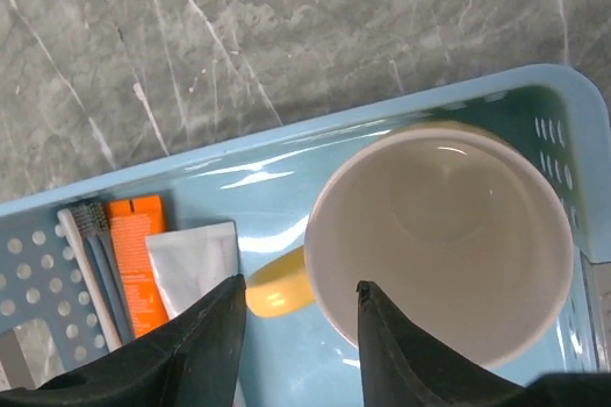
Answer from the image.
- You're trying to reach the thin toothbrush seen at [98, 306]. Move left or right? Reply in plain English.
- Left, no doubt.
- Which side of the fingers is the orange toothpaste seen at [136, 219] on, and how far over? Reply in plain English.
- Something like 10.1 centimeters to the left.
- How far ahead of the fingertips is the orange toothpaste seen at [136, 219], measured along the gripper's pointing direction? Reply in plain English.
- I'd say 11.0 centimeters.
